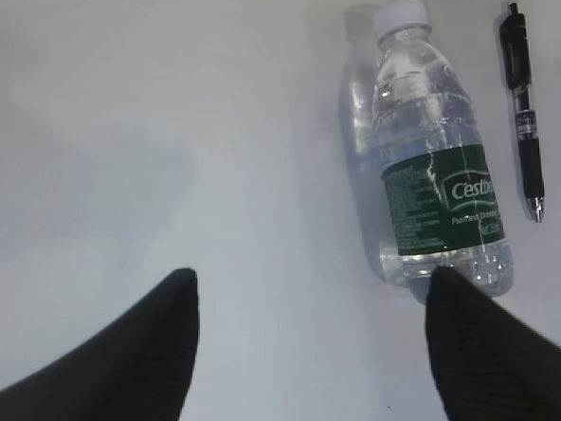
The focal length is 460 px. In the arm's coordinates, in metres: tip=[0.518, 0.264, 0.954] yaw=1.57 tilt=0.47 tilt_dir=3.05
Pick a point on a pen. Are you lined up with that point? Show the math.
Pen: pixel (515, 44)
Where the gripper would land: (294, 256)
Gap right in the image ≈ 0.145 m
Gap up in the image ≈ 0.142 m
Image right, in the arm's axes = (cos(yaw), sin(yaw)) = (cos(1.57), sin(1.57)) = (0.001, 1.000)
Image up, in the arm's axes = (-sin(yaw), cos(yaw)) = (-1.000, 0.001)
Move = gap right × image right + gap up × image up = 0.145 × (0.001, 1.000) + 0.142 × (-1.000, 0.001) = (-0.142, 0.145) m
New position = tip + move = (0.518, 0.264) + (-0.142, 0.145) = (0.376, 0.409) m
Length of the move = √((-0.142)² + 0.145²) = 0.203 m
Lined up (within 0.02 m)? 0.203 ≥ 0.02, so no
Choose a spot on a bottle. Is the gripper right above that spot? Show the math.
Bottle: pixel (447, 224)
Where the gripper would land: (294, 256)
Gap right in the image ≈ 0.080 m
Gap up in the image ≈ 0.021 m
Image right, in the arm's axes = (cos(yaw), sin(yaw)) = (cos(1.57), sin(1.57)) = (0.001, 1.000)
Image up, in the arm's axes = (-sin(yaw), cos(yaw)) = (-1.000, 0.001)
Move = gap right × image right + gap up × image up = 0.080 × (0.001, 1.000) + 0.021 × (-1.000, 0.001) = (-0.021, 0.080) m
New position = tip + move = (0.518, 0.264) + (-0.021, 0.080) = (0.497, 0.344) m
Length of the move = √((-0.021)² + 0.080²) = 0.083 m
Lined up (within 0.02 m)? 0.083 ≥ 0.02, so no
